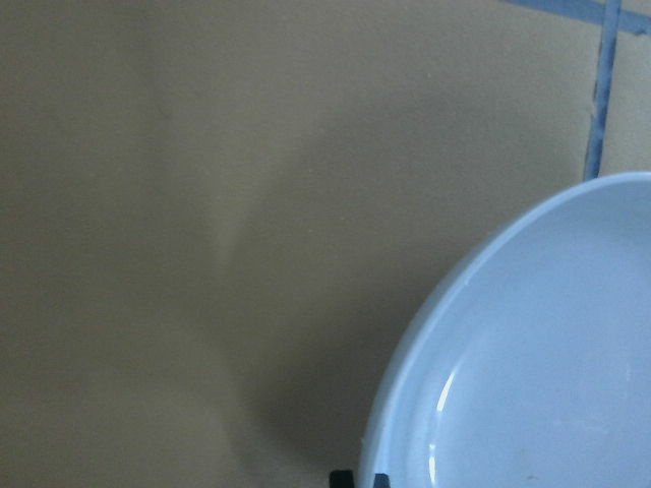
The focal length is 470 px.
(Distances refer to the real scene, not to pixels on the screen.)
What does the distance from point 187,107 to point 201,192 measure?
2.9cm

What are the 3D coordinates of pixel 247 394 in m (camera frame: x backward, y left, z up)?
(-0.182, 0.030, -0.057)

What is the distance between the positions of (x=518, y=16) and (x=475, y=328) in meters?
0.133

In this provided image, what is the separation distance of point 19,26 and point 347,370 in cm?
16.4

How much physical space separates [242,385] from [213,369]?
0.013 meters

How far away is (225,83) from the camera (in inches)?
6.42

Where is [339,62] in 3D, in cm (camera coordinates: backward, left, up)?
(-17.6, -0.5, 6.9)

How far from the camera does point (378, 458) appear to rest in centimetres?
16.4

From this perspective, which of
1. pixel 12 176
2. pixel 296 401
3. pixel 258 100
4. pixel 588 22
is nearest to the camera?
pixel 12 176

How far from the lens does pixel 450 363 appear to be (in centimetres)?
18.0

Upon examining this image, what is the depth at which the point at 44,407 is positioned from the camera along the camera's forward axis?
6.22 inches

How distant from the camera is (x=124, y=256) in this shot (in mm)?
160

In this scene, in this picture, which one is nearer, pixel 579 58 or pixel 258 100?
pixel 258 100

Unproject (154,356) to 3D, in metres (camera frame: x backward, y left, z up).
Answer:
(-0.168, 0.061, -0.039)

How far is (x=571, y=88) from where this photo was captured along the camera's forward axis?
0.708ft

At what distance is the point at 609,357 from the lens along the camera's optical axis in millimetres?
195

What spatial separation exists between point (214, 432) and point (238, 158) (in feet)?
0.340

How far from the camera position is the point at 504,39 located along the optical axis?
7.85 inches

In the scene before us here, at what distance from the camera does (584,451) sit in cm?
19.4

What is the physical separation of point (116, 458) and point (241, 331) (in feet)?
0.203

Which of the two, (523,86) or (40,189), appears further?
(523,86)

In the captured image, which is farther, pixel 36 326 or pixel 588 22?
pixel 588 22

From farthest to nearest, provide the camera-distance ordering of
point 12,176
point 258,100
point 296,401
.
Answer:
point 296,401 > point 258,100 > point 12,176
